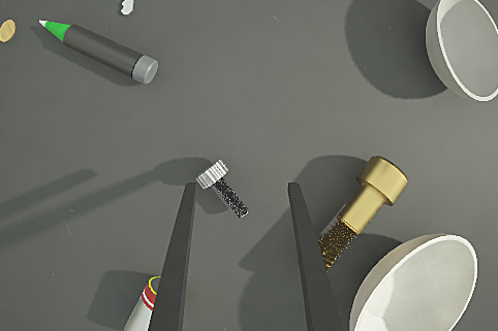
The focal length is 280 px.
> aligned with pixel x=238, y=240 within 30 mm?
No.
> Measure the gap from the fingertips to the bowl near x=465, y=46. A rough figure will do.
222 mm.
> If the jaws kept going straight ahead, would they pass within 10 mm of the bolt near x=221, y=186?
No.
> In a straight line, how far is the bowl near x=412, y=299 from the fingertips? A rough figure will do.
192 mm.
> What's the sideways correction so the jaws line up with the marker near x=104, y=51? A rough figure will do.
Left 82 mm.
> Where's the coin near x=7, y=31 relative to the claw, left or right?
Left.
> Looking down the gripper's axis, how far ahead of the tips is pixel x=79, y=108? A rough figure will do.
53 mm.
